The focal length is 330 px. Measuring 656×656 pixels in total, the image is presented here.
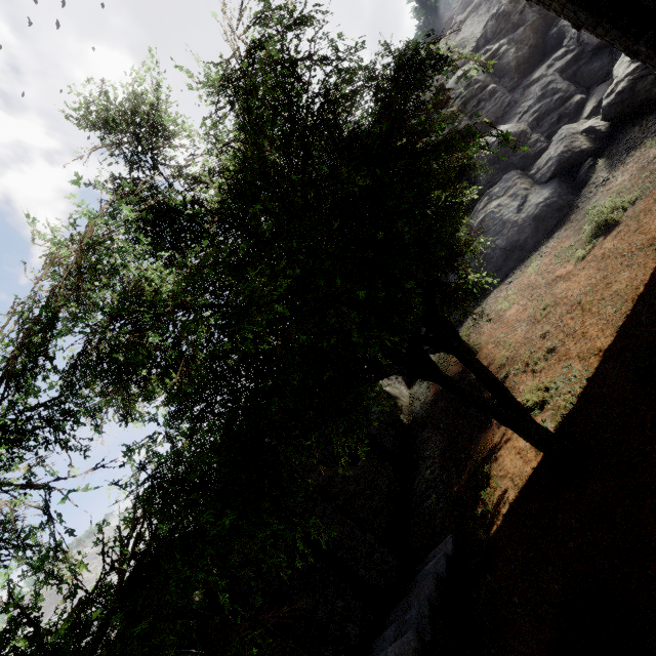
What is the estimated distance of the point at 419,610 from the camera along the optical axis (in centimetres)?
702

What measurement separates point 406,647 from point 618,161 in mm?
18484

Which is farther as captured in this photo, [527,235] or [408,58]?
[527,235]

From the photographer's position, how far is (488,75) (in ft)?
66.9

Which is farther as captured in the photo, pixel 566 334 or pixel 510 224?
pixel 510 224

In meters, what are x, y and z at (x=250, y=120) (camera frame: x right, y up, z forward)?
(-1.30, 3.49, 5.51)

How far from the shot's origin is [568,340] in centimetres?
973

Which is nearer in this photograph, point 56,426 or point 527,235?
point 56,426

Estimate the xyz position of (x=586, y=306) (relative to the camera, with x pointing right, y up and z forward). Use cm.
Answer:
(783, 64, 992)

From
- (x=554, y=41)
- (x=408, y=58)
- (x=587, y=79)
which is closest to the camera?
(x=408, y=58)

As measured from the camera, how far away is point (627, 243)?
33.1 ft

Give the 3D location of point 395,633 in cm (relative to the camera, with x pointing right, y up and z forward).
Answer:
(149, -678, 727)

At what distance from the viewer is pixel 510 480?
333 inches

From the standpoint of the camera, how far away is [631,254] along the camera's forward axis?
954 cm

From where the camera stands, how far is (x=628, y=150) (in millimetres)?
13445

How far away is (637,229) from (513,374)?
18.9 feet

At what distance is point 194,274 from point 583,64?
969 inches

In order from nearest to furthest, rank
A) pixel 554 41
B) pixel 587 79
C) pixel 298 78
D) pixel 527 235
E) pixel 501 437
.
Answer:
pixel 298 78
pixel 501 437
pixel 527 235
pixel 587 79
pixel 554 41

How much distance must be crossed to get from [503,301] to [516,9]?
1927cm

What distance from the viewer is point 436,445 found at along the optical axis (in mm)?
13102

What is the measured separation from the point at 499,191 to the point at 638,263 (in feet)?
37.0

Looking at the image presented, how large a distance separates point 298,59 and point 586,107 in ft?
65.6

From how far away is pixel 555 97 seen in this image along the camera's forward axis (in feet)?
59.0
